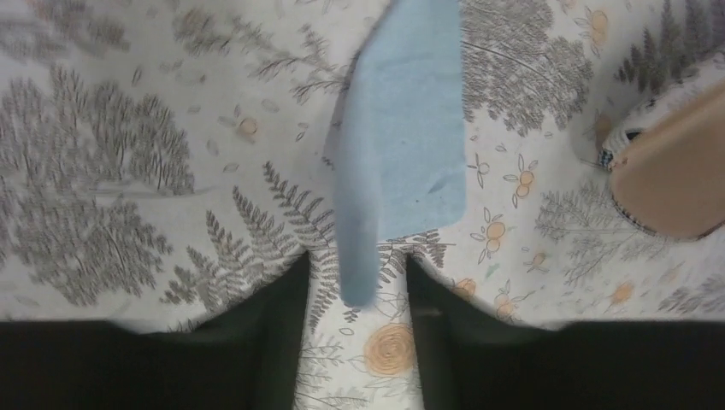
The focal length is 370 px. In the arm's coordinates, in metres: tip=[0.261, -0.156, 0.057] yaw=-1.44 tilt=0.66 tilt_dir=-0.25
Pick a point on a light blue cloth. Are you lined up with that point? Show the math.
Light blue cloth: at (398, 158)
Where the gripper would land if lowered straight down: (333, 219)
Error right in the picture: about 0.035 m
Error up in the picture: about 0.032 m
Picture right, in the arm's axes = (cos(yaw), sin(yaw)) = (cos(-1.44), sin(-1.44)) = (0.130, -0.991)
Picture up, in the arm's axes = (-sin(yaw), cos(yaw)) = (0.991, 0.130)
Move = error right * picture right + error up * picture up = 0.035 * (0.130, -0.991) + 0.032 * (0.991, 0.130) = (0.036, -0.031) m
Target = tip + move = (0.261, -0.156) + (0.036, -0.031) = (0.297, -0.187) m
Length of the move = sqrt(0.036^2 + (-0.031)^2) = 0.048 m
Lined up (within 0.02 m)? 0.048 >= 0.02, so no
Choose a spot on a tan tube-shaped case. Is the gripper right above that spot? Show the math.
Tan tube-shaped case: at (668, 170)
Where the gripper would land if lowered straight down: (333, 219)
Error right in the picture: about 0.199 m
Error up in the picture: about 0.023 m
Picture right, in the arm's axes = (cos(yaw), sin(yaw)) = (cos(-1.44), sin(-1.44)) = (0.130, -0.991)
Picture up, in the arm's axes = (-sin(yaw), cos(yaw)) = (0.991, 0.130)
Move = error right * picture right + error up * picture up = 0.199 * (0.130, -0.991) + 0.023 * (0.991, 0.130) = (0.049, -0.194) m
Target = tip + move = (0.261, -0.156) + (0.049, -0.194) = (0.310, -0.350) m
Length of the move = sqrt(0.049^2 + (-0.194)^2) = 0.200 m
Lined up (within 0.02 m)? 0.200 >= 0.02, so no
